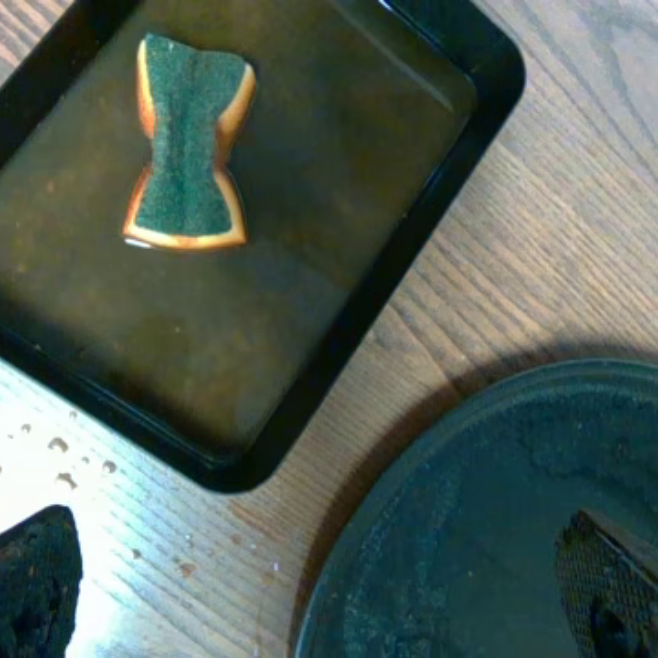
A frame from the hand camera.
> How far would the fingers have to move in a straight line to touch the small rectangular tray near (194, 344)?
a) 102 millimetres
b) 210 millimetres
b) 210 millimetres
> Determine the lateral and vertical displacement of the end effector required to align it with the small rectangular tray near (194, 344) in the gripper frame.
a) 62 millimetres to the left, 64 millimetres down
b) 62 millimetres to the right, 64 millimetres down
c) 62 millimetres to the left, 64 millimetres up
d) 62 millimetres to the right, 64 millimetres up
a) 62 millimetres to the left, 64 millimetres down
